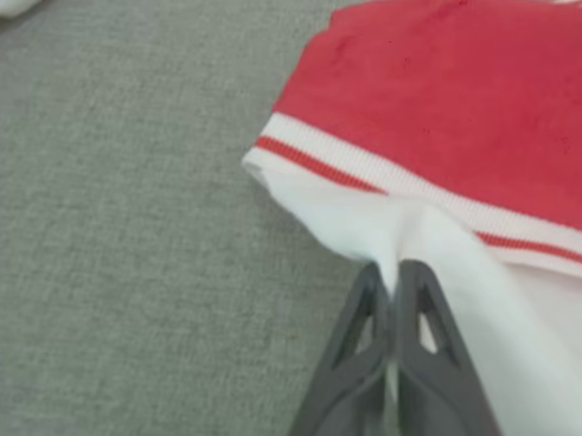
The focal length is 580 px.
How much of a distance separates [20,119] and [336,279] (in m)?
0.102

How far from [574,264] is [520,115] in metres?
0.045

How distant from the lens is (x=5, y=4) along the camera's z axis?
200 mm

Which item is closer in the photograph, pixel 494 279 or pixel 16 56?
pixel 494 279

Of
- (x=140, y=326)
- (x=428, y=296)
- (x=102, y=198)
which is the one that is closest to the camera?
(x=428, y=296)

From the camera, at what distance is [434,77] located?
15.4 centimetres

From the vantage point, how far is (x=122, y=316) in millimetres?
136

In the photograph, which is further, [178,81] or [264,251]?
[178,81]

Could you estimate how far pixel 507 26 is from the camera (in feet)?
0.518

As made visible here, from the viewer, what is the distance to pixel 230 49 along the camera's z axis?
20.0 cm

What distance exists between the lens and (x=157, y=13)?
0.214m

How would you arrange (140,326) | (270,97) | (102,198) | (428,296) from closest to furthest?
(428,296) → (140,326) → (102,198) → (270,97)

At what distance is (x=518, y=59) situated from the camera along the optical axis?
0.509 feet

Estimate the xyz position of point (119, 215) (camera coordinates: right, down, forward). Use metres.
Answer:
(-0.043, 0.000, 0.154)

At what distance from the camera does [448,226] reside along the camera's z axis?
0.400 ft

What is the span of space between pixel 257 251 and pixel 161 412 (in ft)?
0.146

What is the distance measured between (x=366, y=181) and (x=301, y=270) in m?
0.027

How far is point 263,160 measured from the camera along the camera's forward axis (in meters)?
0.144

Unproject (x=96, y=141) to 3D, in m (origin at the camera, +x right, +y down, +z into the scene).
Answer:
(-0.053, -0.021, 0.170)

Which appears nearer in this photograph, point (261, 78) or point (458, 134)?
point (458, 134)

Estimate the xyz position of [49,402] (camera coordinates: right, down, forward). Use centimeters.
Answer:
(-5.0, 3.8, 12.4)

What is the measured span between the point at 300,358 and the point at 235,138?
7.1cm
